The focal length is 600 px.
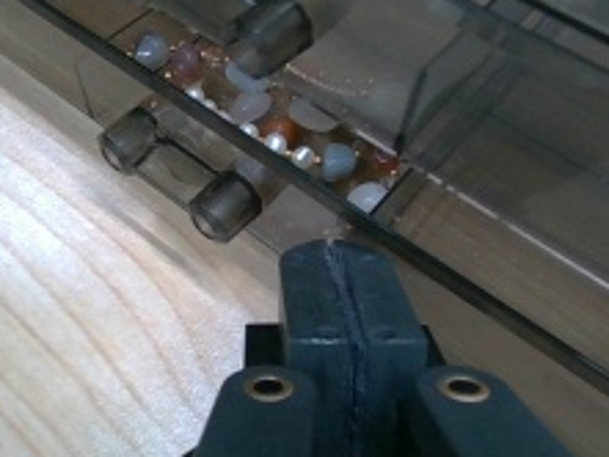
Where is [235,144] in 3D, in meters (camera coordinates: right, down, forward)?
(-0.011, -0.014, 0.099)

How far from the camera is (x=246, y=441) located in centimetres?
6.0

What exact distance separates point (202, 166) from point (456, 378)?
0.062 meters

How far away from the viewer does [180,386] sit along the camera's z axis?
4.52 inches

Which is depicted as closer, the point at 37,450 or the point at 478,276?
the point at 37,450

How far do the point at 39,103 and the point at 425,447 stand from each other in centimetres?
13.0

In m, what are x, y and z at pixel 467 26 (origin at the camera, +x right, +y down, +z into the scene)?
(0.020, -0.025, 0.076)

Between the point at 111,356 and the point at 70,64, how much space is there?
6.4cm

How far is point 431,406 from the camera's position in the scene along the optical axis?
6.6 cm

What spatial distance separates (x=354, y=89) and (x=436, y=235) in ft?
0.131

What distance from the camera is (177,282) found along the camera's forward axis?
0.127 meters

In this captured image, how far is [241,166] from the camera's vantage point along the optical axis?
0.103 m

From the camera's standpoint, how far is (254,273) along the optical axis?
0.127m

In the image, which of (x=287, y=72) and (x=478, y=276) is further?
(x=478, y=276)

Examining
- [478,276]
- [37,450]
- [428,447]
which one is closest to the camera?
[428,447]

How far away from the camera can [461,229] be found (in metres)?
0.124

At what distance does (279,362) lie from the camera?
8.3cm

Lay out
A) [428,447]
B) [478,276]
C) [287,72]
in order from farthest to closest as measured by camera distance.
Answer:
1. [478,276]
2. [287,72]
3. [428,447]

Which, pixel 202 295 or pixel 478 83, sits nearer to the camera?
pixel 478 83

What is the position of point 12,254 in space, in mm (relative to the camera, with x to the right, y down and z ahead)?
(-64, 6, 127)

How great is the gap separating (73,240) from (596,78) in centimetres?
10.5

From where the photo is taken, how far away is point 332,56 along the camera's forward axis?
93mm

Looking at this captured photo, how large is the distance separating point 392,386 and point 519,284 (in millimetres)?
68
